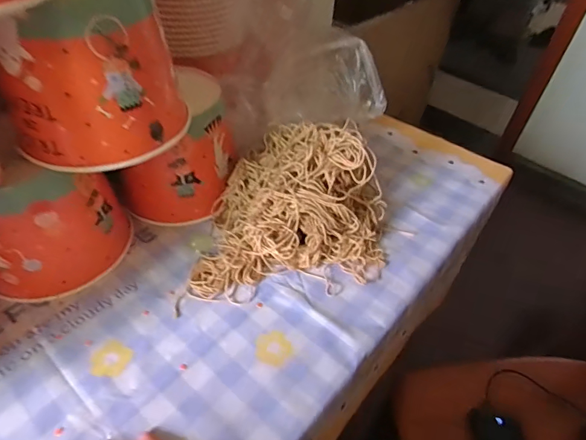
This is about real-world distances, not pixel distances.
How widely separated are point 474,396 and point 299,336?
0.394m

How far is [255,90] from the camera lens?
57.3 cm

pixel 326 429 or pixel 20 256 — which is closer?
pixel 20 256

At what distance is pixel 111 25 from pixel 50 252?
21.7 centimetres

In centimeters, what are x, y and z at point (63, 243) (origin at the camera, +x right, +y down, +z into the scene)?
(-22.0, 2.2, 39.0)

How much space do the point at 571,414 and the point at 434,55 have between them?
1.280 metres

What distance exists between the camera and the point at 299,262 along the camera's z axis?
0.452m

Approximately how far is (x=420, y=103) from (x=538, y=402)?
1.211 meters

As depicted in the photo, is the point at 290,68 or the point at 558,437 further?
the point at 558,437

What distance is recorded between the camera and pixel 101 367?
36.7cm

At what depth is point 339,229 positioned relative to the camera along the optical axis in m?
0.462

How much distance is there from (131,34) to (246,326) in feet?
0.909

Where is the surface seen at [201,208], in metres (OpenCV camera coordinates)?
(-0.111, -0.014, 0.495)

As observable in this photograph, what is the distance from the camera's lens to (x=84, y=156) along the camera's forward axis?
348mm

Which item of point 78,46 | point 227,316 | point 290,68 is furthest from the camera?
point 290,68

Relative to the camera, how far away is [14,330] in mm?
388

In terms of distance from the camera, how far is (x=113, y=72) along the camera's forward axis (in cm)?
31.7

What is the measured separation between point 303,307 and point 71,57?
0.982 ft

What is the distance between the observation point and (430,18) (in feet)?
4.523

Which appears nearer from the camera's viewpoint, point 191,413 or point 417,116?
point 191,413

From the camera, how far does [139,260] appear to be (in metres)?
0.457

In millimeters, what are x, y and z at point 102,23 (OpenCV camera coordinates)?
(-140, -144, 299)

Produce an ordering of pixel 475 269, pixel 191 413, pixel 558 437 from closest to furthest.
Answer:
pixel 191 413 < pixel 558 437 < pixel 475 269
